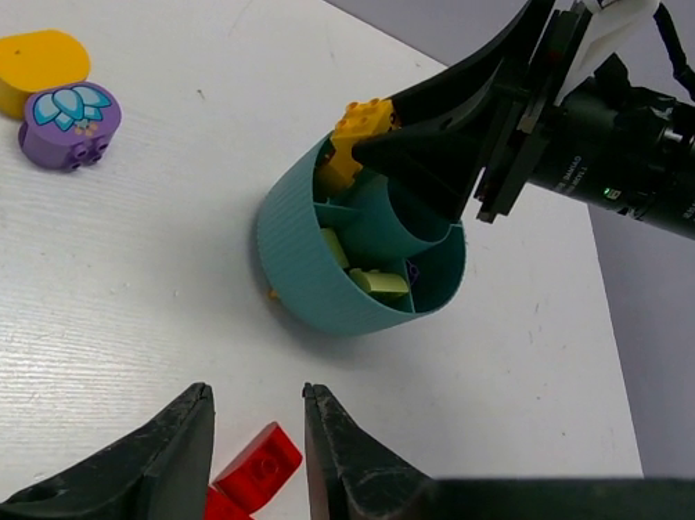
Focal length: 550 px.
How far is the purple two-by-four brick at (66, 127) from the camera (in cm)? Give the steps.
Actual size ≈ 6.7 cm
Edge pixels: (18, 139), (120, 115)
Apparent size = sqrt((120 - 18)^2 + (139 - 115)^2) = 105 px
Distance from the camera = focal length * actual size / apparent size = 550 * 6.7 / 105 = 35.1 cm
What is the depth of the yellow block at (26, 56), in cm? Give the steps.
Actual size ≈ 3.9 cm
Edge pixels: (13, 35), (46, 89)
Apparent size = sqrt((46 - 13)^2 + (89 - 35)^2) = 63 px
Distance from the camera = focal length * actual size / apparent size = 550 * 3.9 / 63 = 34.0 cm
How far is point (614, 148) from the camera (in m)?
0.25
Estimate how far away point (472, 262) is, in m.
0.58
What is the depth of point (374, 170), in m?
0.34
